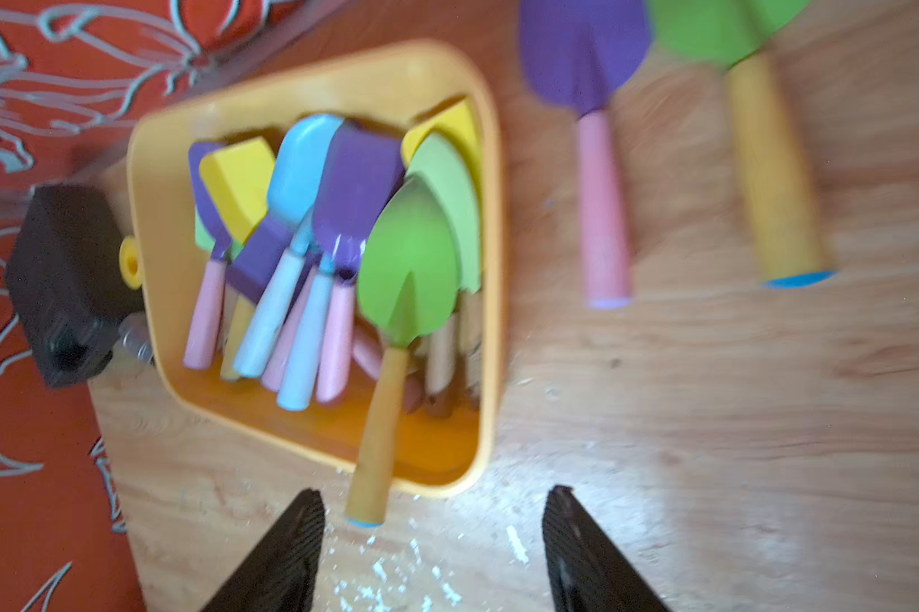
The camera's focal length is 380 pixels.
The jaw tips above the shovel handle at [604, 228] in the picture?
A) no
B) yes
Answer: A
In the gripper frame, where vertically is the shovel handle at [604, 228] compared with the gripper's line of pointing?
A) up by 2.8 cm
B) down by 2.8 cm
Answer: A
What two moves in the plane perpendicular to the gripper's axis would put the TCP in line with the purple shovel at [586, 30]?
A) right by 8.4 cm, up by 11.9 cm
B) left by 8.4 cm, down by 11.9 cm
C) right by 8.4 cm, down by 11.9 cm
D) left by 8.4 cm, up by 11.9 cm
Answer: A
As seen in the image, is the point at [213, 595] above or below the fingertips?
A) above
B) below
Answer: B
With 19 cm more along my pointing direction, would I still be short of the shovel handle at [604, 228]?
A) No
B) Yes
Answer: A
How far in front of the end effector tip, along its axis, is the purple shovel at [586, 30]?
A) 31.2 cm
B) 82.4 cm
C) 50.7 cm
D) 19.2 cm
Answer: D
